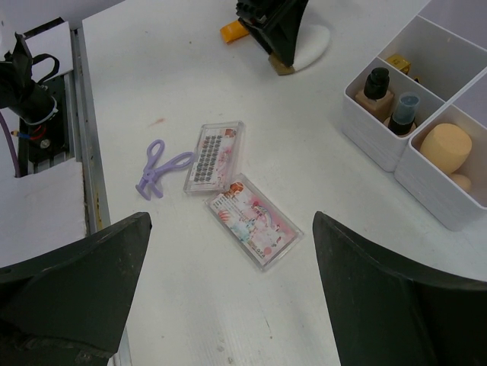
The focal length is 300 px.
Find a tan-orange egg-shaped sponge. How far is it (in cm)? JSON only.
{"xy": [445, 146], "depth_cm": 27.5}
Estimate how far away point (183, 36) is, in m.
0.573
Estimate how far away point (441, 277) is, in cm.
7.3
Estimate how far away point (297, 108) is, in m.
0.435
